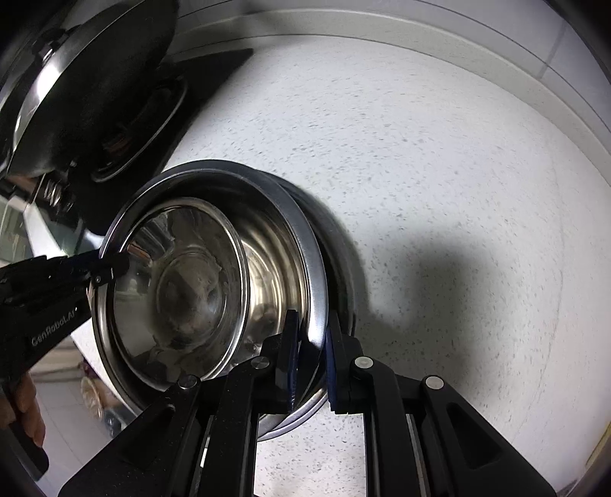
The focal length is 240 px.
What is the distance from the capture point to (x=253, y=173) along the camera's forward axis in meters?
0.126

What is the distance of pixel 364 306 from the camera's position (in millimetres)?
137

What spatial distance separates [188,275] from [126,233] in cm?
6.8

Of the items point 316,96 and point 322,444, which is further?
point 316,96

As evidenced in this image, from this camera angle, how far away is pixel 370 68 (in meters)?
0.180

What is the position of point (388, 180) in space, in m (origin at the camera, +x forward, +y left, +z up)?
(0.151, -0.057, 0.053)

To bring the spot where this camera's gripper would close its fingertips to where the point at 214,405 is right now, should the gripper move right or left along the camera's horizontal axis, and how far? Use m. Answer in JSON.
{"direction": "left", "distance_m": 0.031}

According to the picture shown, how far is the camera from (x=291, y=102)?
178 mm

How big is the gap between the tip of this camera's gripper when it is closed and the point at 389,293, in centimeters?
5.2

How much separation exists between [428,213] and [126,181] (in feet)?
0.933

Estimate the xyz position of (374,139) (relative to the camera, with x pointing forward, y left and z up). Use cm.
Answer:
(15.9, -5.3, 9.0)

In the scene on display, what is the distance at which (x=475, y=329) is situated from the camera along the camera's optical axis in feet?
0.403

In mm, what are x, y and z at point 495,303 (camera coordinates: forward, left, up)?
(124, -135, -33)

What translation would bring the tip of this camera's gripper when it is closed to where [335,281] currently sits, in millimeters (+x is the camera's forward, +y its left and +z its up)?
(6, -15, 22)

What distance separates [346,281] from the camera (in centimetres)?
13.6

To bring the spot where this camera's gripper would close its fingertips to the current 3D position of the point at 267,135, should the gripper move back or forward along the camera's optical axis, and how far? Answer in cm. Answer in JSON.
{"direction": "forward", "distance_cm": 4.2}

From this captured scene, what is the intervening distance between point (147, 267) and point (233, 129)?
137 millimetres

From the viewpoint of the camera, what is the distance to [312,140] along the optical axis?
16.5cm

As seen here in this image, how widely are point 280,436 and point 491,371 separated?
159 millimetres

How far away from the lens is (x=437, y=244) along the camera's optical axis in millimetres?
138

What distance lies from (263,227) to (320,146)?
8.0 cm

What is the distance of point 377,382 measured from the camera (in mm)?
64

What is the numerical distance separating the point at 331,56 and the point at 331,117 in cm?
11.4
